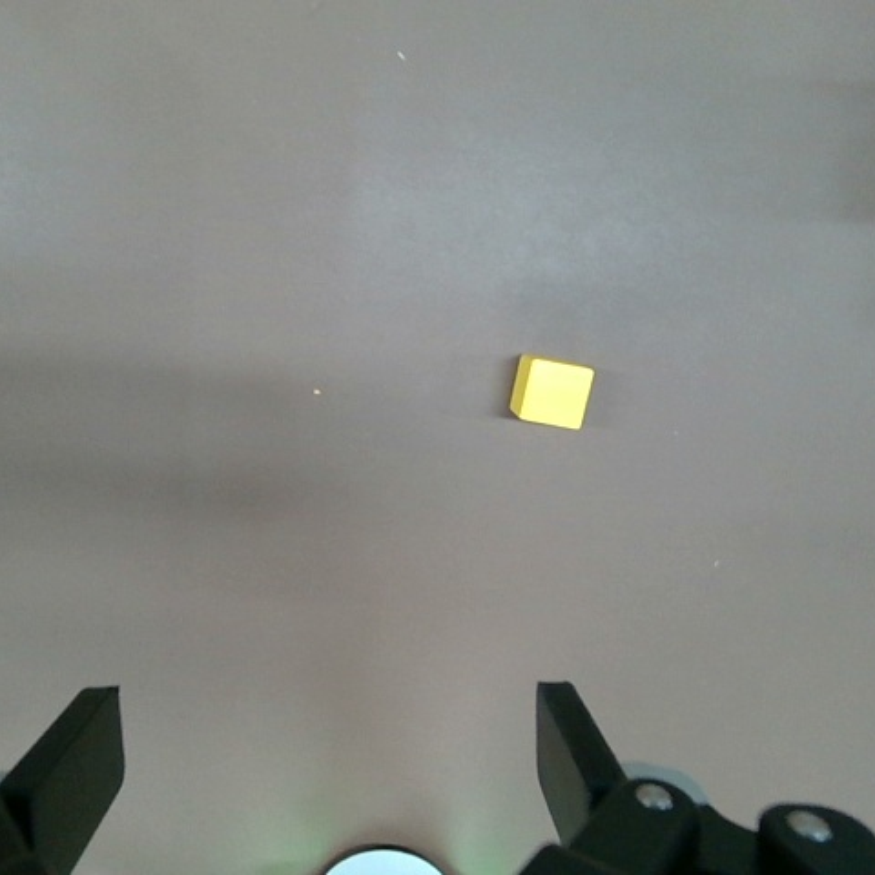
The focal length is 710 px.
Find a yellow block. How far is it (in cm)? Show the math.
Position in the image: (551, 391)
Opposite edges: (514, 384), (587, 400)
Span in the image = √((587 - 514)² + (400 - 384)²) = 75 px
Actual span ≈ 5.9 cm
Distance from the camera = focal length · actual span / span in the image = 710 · 5.9 / 75 = 55.9 cm
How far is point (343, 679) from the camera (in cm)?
66.5
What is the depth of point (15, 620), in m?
0.659
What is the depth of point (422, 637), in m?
0.653
